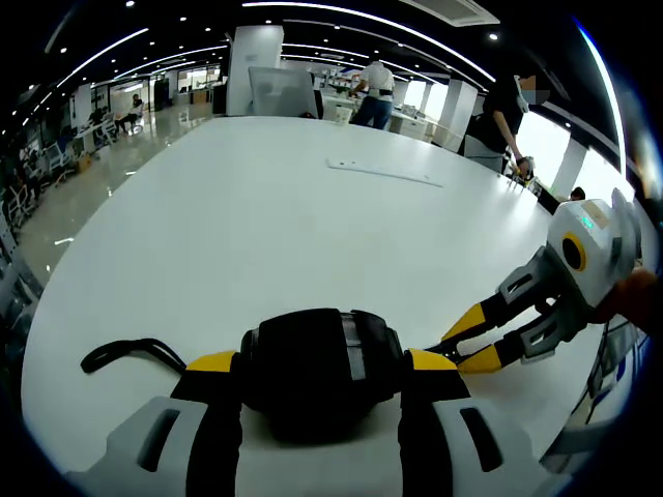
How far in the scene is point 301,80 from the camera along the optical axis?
3.114ft

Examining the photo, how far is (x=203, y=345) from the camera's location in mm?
148

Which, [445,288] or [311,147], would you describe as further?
[311,147]

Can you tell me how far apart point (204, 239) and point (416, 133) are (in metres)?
4.039

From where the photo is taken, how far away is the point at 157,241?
22.2cm

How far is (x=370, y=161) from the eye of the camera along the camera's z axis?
1.752 ft

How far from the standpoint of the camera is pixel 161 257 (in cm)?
20.6

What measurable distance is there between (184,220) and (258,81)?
3.166 ft

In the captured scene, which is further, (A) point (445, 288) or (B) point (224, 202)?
(B) point (224, 202)

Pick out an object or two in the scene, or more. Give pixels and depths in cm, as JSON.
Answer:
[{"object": "tape measure", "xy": [320, 368], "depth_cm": 7.4}]

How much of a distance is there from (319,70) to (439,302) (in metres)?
6.695

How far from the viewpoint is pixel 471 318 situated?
0.155 metres

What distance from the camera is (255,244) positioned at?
24.4 cm

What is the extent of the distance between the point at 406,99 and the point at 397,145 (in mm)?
6627

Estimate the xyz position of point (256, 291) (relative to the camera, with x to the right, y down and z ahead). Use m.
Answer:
(-0.068, 0.037, 0.199)

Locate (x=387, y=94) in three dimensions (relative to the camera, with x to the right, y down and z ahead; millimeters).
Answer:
(745, -1969, 2127)

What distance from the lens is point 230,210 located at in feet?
0.933

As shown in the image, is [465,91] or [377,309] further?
[465,91]
